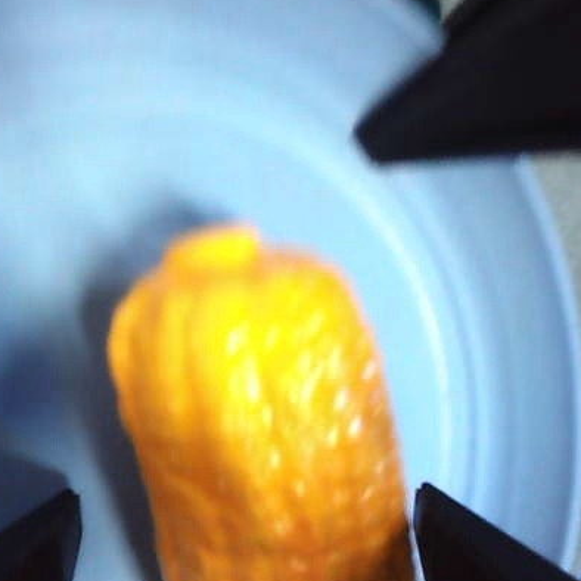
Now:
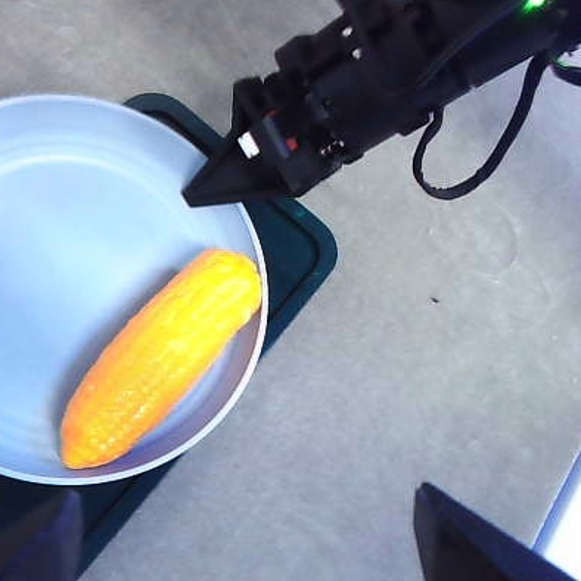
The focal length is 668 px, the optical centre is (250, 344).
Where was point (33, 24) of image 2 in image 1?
out of view
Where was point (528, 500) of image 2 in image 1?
out of view
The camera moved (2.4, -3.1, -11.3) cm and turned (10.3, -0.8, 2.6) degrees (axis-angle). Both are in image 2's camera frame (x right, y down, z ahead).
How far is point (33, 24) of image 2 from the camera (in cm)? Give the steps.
Same point in image 1: out of view, so can't triangulate
Estimated depth: about 43.3 cm
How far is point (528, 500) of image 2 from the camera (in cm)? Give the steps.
Same point in image 1: out of view, so can't triangulate
Estimated depth: about 40.9 cm
